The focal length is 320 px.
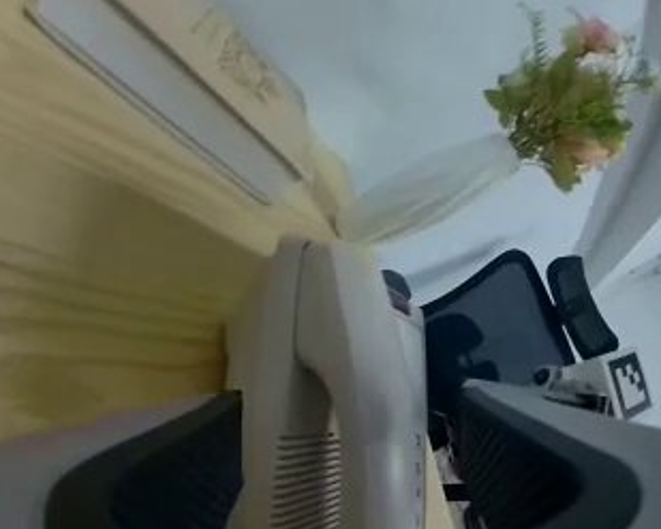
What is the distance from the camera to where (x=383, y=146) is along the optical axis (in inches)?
19.78

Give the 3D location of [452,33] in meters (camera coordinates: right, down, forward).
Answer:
(0.151, -0.296, 0.334)

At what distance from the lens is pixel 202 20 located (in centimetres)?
20.1

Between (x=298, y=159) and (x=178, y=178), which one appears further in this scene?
(x=298, y=159)

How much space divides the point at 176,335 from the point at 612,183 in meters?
1.27

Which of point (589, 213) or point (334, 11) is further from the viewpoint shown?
point (589, 213)

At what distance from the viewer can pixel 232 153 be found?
0.22 meters

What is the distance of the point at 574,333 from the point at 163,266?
113.4 cm

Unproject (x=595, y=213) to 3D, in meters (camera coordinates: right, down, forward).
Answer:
(1.069, -0.194, 1.041)

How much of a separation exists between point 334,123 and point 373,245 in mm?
202

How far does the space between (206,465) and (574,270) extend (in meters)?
1.16

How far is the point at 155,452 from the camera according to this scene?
0.190 feet

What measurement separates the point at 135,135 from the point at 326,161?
0.971 feet

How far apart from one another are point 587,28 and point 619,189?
108.5 centimetres

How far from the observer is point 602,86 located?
0.635 ft

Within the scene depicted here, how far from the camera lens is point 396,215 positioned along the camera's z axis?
13.12 inches

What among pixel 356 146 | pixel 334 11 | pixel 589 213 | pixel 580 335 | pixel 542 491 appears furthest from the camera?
pixel 589 213

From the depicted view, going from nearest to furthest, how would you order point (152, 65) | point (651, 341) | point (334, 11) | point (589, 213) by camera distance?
point (152, 65), point (334, 11), point (589, 213), point (651, 341)

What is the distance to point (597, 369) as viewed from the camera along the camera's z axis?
0.21m

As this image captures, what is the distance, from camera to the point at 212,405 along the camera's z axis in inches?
3.34

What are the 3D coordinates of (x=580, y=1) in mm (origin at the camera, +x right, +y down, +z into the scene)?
(346, -372, 288)

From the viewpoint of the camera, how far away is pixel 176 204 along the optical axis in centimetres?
18.6

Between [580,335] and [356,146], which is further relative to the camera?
[580,335]
